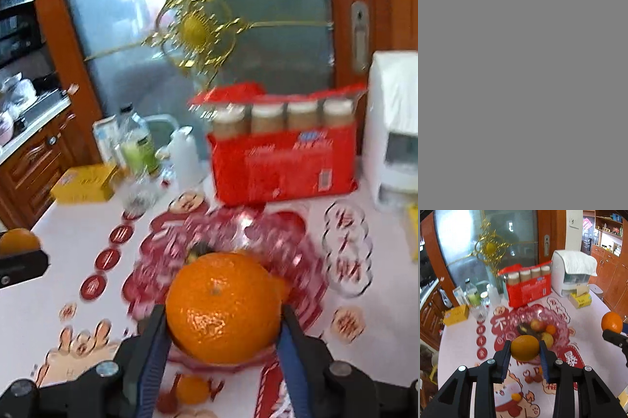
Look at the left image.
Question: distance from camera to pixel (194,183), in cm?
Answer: 68.7 cm

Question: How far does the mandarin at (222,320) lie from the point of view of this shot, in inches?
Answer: 3.7 in

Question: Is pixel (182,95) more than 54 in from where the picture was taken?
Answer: No

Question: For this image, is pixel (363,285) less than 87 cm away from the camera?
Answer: Yes

